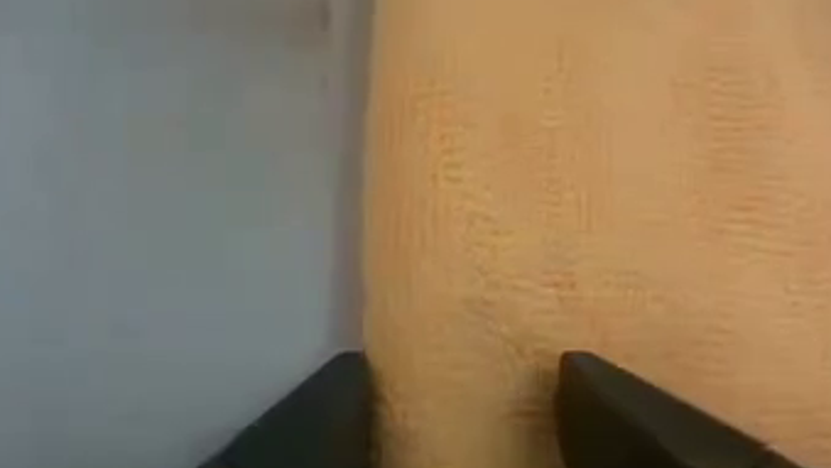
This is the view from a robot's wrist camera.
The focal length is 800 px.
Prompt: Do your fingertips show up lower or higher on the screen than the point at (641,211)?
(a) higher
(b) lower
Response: b

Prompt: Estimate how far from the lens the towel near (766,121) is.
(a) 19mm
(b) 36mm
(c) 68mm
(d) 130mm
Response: d

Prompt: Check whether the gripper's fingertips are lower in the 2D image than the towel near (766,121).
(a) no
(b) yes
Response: b

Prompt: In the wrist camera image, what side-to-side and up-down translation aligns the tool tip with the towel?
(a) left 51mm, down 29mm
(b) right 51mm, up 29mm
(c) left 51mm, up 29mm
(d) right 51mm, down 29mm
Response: b

